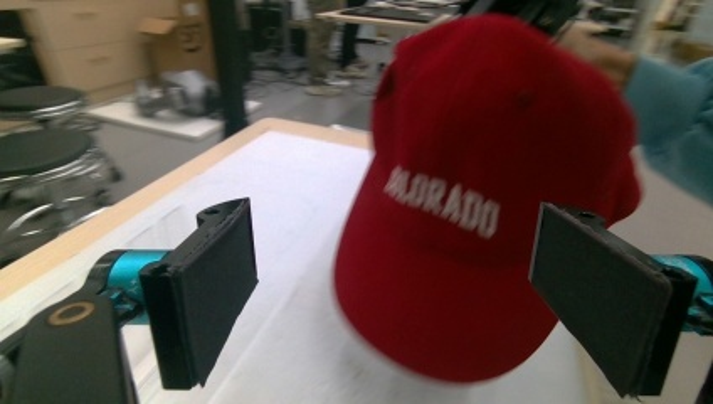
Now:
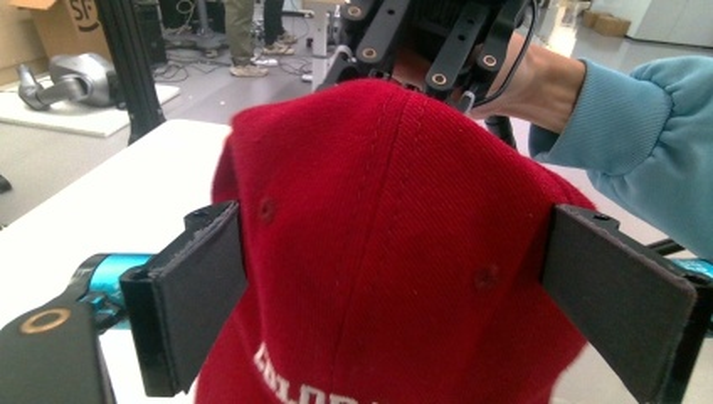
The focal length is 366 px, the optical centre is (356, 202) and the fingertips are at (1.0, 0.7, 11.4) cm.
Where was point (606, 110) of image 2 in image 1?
[651, 92]
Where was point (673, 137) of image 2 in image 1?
[709, 115]
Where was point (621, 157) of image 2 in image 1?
[665, 132]
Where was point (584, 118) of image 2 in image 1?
[632, 96]
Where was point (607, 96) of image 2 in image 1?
[652, 82]
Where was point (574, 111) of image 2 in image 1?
[622, 91]
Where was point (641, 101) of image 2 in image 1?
[680, 87]
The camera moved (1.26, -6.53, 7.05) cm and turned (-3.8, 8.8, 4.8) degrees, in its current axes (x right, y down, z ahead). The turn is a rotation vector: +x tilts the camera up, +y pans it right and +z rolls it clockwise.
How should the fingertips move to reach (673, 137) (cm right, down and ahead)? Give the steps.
In image 1: (709, 115)
Lens distortion: small
With the camera's turn undone = (709, 115) rotated by (3.8, -8.8, -4.8) degrees = (611, 77)
Shift in x = 611 - 673 = -62 px
Pixels from centre = 611 - 356 = 255 px
Depth = (focal length * move right - pixels from centre * move ahead) / shift = (366 * 1.26 - 255 * 7.05) / (-62) = (461.16 - 1797.75) / (-62) = -1336.59 / (-62) = 21.6 cm
Right of the camera: about 18.9 cm
Down from the camera: about -3.9 cm
Offset = (right, down, depth) - fingertips = (18.9, -3.9, 21.6) - (1.0, 0.7, 11.4) = (17.9, -4.6, 10.2) cm
Between the fingers? no
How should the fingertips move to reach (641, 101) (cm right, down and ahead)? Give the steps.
In image 1: (680, 87)
Lens distortion: small
With the camera's turn undone = (680, 87) rotated by (3.8, -8.8, -4.8) degrees = (587, 52)
Shift in x = 587 - 641 = -54 px
Pixels from centre = 587 - 356 = 231 px
Depth = (focal length * move right - pixels from centre * move ahead) / shift = (366 * 1.26 - 231 * 7.05) / (-54) = (461.16 - 1628.55) / (-54) = -1167.39 / (-54) = 21.6 cm
Right of the camera: about 17.0 cm
Down from the camera: about -6.0 cm
Offset = (right, down, depth) - fingertips = (17.0, -6.0, 21.6) - (1.0, 0.7, 11.4) = (16.0, -6.7, 10.2) cm
Between the fingers? no
